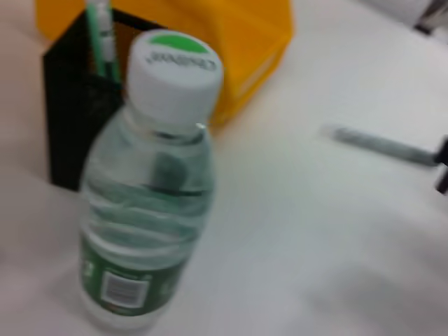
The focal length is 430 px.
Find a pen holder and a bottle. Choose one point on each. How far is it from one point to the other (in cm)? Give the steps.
Pen holder: pixel (82, 99), depth: about 24.3 cm
Bottle: pixel (148, 178), depth: about 16.8 cm
Gap in the image plane: about 6.5 cm
Depth gap = 24.3 - 16.8 = 7.5 cm
Straight-line distance = sqrt(gap in the image plane^2 + depth gap^2) = sqrt(6.5^2 + 7.5^2) = 9.9 cm
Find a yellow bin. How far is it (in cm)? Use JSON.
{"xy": [249, 31], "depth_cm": 43.2}
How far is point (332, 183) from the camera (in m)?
0.393
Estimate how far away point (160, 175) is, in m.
0.169
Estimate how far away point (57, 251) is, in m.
0.279
